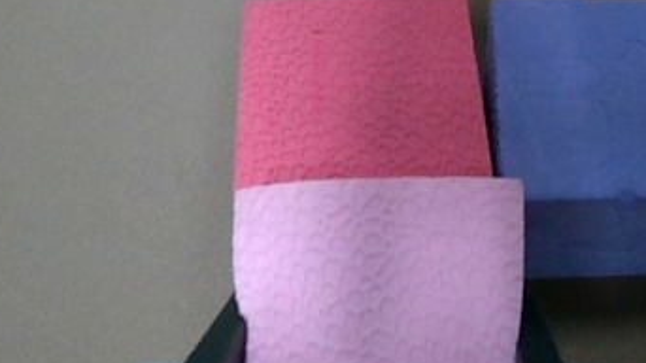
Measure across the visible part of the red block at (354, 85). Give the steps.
True span ≈ 5.9 cm
Edge pixels: (240, 91), (479, 79)
Span in the image = √((479 − 240)² + (91 − 79)²) = 239 px
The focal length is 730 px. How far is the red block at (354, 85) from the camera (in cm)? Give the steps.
Depth = focal length × true span ÷ span in the image = 730 × 5.9 ÷ 239 = 18.0 cm
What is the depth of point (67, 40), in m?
0.265
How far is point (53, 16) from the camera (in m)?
0.271
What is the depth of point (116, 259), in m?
0.220
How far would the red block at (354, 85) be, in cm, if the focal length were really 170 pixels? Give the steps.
Depth = focal length × true span ÷ span in the image = 170 × 5.9 ÷ 239 = 4.2 cm
